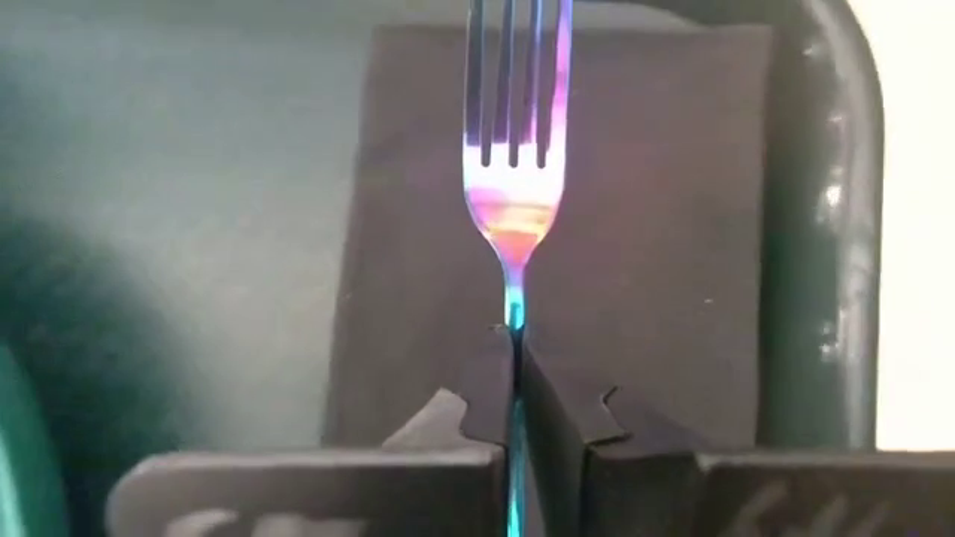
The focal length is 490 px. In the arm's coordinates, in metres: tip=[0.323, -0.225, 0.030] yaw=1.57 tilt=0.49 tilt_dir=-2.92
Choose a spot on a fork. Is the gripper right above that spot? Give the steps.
Fork: at (515, 142)
Going straight down, the gripper lands at: (526, 345)
Offset right in the picture ≈ -0.001 m
Offset up in the picture ≈ 0.046 m
Picture right, in the arm's axes = (cos(yaw), sin(yaw)) = (cos(1.57), sin(1.57)) = (0.001, 1.000)
Picture up, in the arm's axes = (-sin(yaw), cos(yaw)) = (-1.000, 0.001)
Move = offset right * picture right + offset up * picture up = -0.001 * (0.001, 1.000) + 0.046 * (-1.000, 0.001) = (-0.046, -0.001) m
Target = tip + move = (0.323, -0.225) + (-0.046, -0.001) = (0.277, -0.226) m
Distance to move = sqrt((-0.046)^2 + (-0.001)^2) = 0.046 m
Lined up (within 0.02 m)? 0.046 >= 0.02, so no
